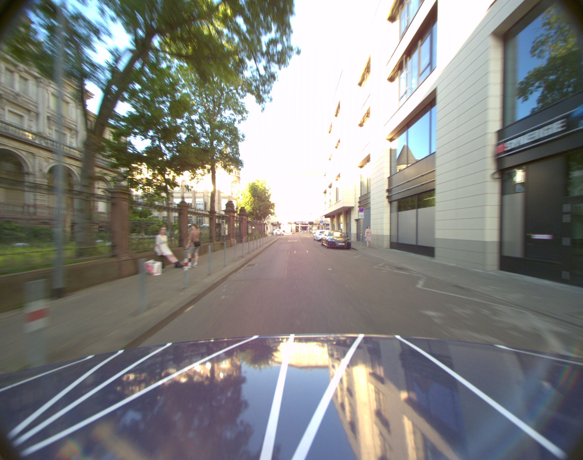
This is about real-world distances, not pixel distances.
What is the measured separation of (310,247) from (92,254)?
1384cm

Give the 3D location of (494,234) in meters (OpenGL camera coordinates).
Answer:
(7.11, -0.07, -7.21)

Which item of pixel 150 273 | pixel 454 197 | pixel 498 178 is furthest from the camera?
pixel 454 197

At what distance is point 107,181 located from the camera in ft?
28.2

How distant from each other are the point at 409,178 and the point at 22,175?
32409mm

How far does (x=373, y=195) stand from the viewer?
17340 mm

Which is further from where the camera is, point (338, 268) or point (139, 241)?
point (338, 268)

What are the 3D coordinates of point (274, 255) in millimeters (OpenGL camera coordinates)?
(-1133, -1489, -13073)

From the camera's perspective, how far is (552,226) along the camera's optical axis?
5822mm

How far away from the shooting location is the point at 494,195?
23.5ft

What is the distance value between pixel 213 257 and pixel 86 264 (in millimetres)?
6386

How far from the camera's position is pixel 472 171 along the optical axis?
7.77 meters

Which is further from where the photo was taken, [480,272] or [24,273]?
[480,272]

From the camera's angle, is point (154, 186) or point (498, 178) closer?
point (498, 178)

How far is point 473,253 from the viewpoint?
25.5ft

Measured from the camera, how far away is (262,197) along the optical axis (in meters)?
30.9

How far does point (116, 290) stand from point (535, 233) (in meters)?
11.9

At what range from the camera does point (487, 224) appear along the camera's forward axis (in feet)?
23.6

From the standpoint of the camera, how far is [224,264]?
915 cm

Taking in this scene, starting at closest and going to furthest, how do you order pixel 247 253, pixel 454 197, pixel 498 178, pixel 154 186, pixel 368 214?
pixel 498 178 → pixel 454 197 → pixel 154 186 → pixel 247 253 → pixel 368 214

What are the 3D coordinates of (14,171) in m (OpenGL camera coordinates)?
(-24.62, 5.36, -18.14)

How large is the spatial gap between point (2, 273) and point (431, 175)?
1506cm

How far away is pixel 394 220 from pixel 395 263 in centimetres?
600
